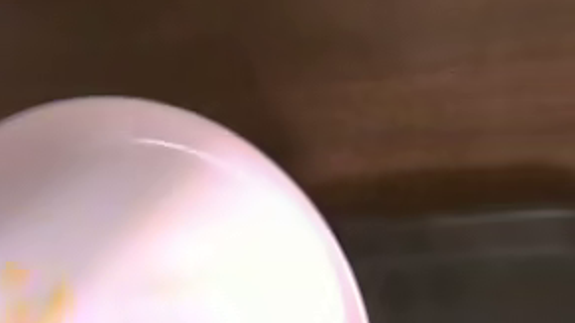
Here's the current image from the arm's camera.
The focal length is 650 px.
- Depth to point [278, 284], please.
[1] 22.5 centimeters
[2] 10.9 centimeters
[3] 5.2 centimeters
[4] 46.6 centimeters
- 1
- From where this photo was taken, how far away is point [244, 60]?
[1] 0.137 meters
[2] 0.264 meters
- 2
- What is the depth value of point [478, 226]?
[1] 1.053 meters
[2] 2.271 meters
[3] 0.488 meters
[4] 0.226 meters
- 4
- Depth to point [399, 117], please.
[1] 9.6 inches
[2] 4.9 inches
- 1
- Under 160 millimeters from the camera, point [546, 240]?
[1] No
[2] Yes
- 1
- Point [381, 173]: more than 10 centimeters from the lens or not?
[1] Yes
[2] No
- 1
